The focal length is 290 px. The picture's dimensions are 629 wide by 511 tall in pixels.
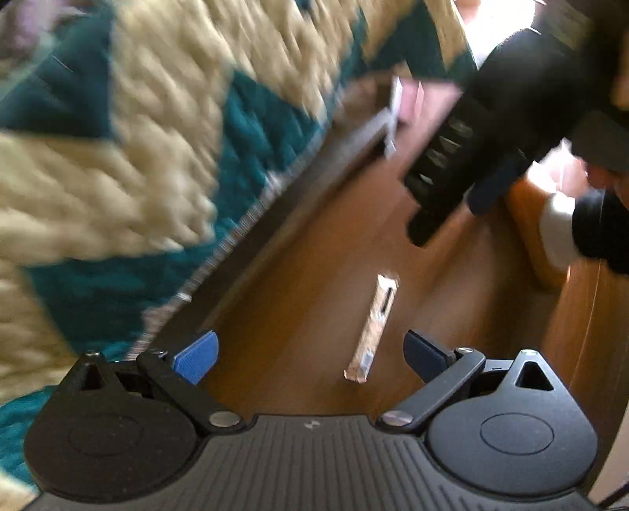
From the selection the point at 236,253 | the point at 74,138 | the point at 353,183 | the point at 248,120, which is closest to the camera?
the point at 74,138

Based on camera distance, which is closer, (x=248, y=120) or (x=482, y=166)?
(x=482, y=166)

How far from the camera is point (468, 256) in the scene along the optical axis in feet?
1.35

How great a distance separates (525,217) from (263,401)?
495 millimetres

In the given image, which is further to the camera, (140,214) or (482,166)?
(140,214)

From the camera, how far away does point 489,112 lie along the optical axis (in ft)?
0.32

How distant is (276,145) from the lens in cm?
22.5

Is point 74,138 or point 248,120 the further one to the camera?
point 248,120

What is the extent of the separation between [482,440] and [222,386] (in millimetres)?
397

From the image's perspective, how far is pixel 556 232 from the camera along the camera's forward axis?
0.33 metres

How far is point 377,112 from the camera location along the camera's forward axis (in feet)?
1.34

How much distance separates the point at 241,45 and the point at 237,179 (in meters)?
0.10

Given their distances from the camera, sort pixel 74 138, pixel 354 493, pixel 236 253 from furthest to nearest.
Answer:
pixel 236 253 > pixel 74 138 > pixel 354 493

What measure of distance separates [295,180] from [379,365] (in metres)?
0.27

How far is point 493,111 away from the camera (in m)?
0.10

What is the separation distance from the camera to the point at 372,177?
1.583 feet

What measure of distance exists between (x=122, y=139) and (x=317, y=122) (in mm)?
185

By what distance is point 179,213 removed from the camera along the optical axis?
0.17 meters

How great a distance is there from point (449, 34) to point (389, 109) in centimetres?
16.3

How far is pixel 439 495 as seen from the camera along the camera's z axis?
36 mm

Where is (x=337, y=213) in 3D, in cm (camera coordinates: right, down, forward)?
(4.1, -7.7, 46.3)

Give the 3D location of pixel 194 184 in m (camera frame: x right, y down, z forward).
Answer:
(-0.074, -0.049, 0.173)

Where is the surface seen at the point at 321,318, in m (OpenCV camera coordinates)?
(0.014, 0.077, 0.405)
